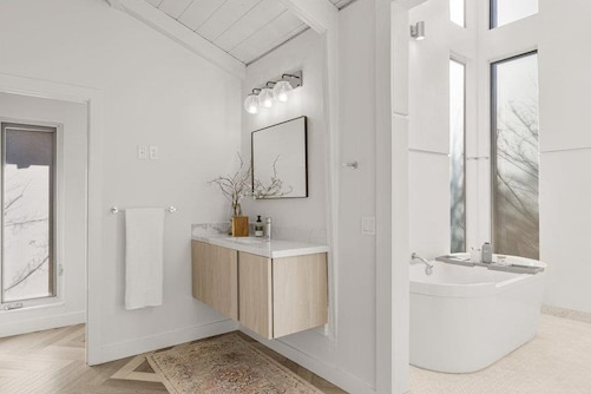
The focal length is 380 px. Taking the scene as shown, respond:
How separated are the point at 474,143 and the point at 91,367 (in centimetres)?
440

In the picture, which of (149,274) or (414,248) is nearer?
(149,274)

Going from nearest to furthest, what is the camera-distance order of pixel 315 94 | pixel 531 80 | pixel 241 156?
1. pixel 315 94
2. pixel 241 156
3. pixel 531 80

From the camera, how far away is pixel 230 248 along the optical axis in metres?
2.62

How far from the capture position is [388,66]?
6.99 ft

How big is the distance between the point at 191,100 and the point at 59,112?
1.38 metres

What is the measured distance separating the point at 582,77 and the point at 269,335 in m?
3.84

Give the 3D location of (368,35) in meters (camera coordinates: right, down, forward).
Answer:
(0.42, -0.92, 2.25)

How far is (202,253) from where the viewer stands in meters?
2.99

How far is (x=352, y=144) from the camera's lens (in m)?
2.36

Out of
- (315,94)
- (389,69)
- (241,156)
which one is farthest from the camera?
(241,156)

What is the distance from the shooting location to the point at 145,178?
2.93 meters

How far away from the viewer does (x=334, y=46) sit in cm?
243

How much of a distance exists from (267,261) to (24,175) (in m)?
2.71

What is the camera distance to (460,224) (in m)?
4.47

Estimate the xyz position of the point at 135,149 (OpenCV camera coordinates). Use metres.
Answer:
(-1.22, -0.36, 2.88)

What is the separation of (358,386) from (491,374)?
1026mm

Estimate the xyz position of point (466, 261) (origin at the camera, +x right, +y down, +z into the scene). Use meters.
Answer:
(1.59, 0.61, 3.66)

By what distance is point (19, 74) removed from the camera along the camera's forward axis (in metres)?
2.46

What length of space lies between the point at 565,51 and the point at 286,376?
4.02 m

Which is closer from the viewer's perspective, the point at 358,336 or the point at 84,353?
the point at 358,336

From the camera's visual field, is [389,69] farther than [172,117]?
No

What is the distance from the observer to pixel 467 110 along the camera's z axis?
14.9 feet
